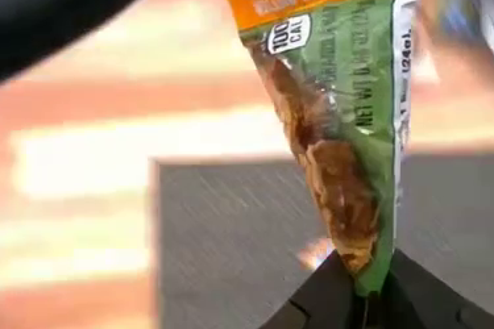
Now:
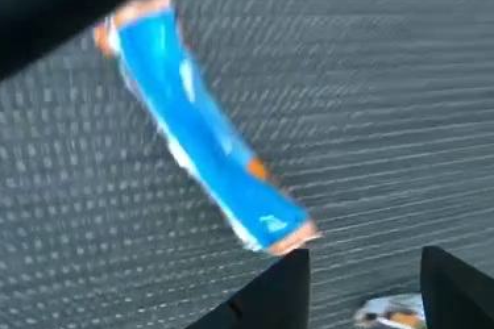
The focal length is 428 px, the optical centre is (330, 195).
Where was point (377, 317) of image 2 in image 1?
out of view
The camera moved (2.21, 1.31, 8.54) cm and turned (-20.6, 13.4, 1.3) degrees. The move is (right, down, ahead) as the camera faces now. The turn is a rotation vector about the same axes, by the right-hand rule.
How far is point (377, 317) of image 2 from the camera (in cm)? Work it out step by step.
Same point in image 1: out of view, so can't triangulate
Depth by eye ≈ 25.9 cm
